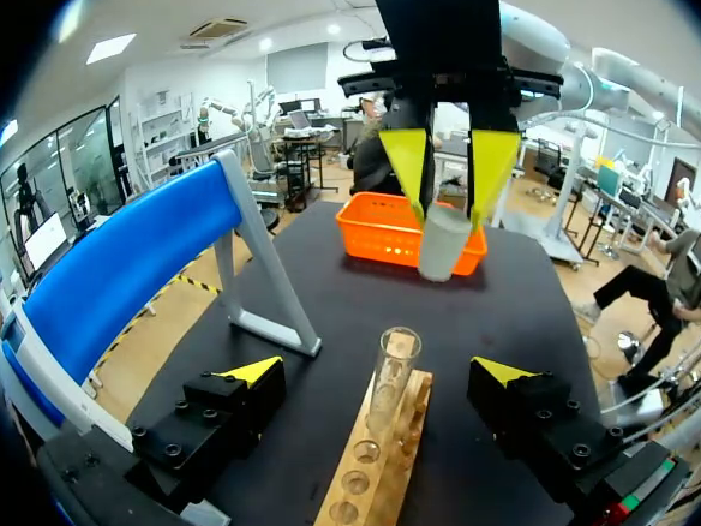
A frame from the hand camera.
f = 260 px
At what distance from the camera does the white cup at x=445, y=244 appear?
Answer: About 8.9 cm.
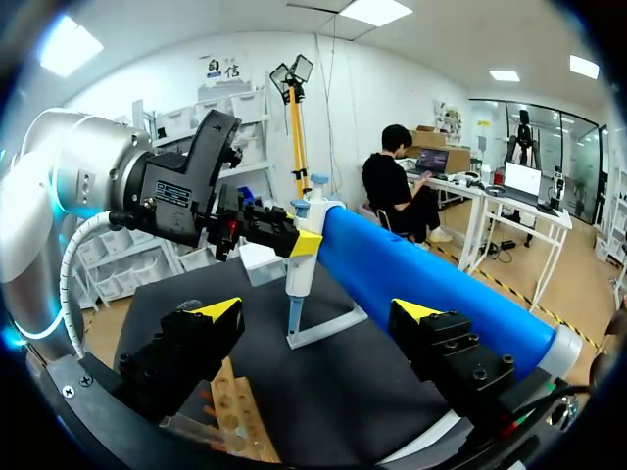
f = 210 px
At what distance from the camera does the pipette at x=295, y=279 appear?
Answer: About 22.8 cm.
